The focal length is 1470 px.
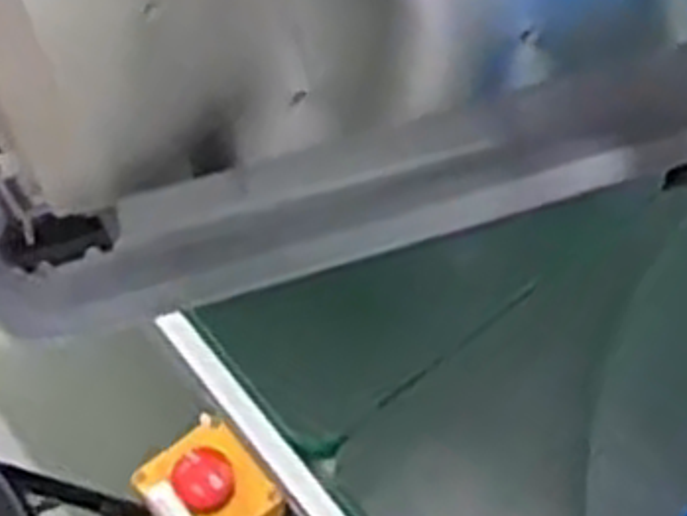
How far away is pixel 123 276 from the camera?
48.7cm

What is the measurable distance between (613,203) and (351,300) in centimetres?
19.2

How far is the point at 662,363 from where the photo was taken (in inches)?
36.57

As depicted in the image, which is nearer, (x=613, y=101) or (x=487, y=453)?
(x=613, y=101)

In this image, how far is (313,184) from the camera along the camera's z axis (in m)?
0.495

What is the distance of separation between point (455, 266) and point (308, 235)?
1.659ft

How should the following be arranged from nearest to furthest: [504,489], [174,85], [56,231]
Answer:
[56,231] → [174,85] → [504,489]

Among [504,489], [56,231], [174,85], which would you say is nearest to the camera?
[56,231]

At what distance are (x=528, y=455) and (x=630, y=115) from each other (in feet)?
1.574

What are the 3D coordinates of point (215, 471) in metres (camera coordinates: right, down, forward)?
(-0.081, 0.137, 0.962)

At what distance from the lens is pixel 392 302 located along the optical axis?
3.274ft

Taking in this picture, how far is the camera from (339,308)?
100.0 cm

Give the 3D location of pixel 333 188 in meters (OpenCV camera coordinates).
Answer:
(-0.003, -0.024, 0.497)

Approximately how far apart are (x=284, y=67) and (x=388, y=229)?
0.716ft

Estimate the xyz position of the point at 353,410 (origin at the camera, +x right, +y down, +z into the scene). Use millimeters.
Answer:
(7, 101, 981)

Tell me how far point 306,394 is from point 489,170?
501 mm

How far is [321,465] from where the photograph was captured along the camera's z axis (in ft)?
3.172

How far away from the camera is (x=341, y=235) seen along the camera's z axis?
508 millimetres

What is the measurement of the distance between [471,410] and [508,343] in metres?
0.051

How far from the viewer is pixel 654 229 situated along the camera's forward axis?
98.2cm

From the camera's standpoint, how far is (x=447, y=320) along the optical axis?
3.244ft

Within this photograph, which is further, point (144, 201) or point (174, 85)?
point (174, 85)
